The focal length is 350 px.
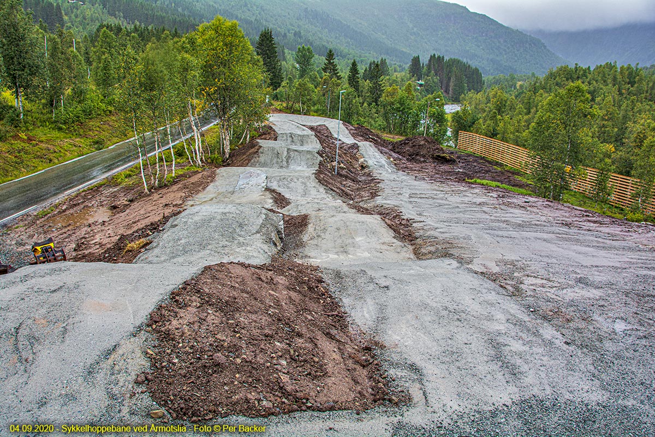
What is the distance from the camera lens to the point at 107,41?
183 ft

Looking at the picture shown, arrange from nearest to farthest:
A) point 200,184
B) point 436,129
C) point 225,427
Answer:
point 225,427 → point 200,184 → point 436,129

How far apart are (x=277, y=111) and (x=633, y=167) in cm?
5370

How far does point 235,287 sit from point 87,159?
32369 millimetres

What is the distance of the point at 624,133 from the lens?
6456 cm

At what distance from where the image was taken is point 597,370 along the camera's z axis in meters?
8.33

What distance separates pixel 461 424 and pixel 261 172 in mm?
23512

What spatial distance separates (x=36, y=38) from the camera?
3306cm

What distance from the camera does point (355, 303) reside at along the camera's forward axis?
11.2 meters

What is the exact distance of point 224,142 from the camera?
3388 centimetres

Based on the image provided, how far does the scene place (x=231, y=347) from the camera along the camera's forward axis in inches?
280

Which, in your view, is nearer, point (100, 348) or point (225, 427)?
point (225, 427)

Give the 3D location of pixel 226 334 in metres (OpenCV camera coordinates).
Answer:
(-2.14, 2.45, 7.45)

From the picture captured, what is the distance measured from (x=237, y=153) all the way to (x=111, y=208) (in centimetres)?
1486

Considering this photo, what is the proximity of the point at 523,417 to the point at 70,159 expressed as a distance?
39.7 m

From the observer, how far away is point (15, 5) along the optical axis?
30.8 meters

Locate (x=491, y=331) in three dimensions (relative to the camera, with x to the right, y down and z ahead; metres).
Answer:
(4.44, 3.07, 9.53)

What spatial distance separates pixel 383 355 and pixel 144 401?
5319 millimetres

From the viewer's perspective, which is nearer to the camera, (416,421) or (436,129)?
(416,421)

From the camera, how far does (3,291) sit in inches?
328

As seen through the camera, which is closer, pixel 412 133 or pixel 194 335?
pixel 194 335

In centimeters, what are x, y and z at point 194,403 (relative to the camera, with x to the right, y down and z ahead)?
(-219, 304, 579)

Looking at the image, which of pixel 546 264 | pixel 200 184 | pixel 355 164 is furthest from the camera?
pixel 355 164
